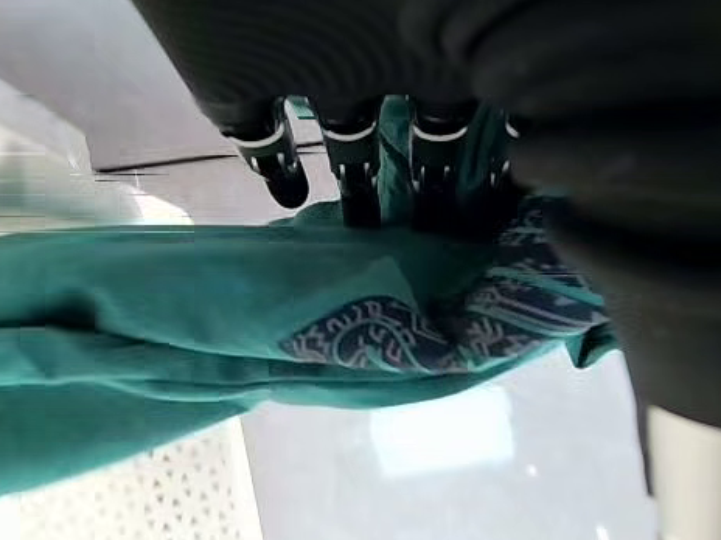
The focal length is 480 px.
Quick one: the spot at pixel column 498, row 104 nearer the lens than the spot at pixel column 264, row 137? Yes
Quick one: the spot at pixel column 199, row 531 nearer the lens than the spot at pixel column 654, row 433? No
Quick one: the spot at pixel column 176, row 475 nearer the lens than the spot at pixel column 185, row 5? No
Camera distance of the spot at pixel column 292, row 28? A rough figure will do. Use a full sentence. Seen from the camera, the spot at pixel column 292, row 28 lies at a depth of 77mm.
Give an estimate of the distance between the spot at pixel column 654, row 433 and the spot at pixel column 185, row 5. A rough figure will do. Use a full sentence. A straight line from the spot at pixel column 654, row 433 to the spot at pixel column 185, row 5 would be 99mm long.
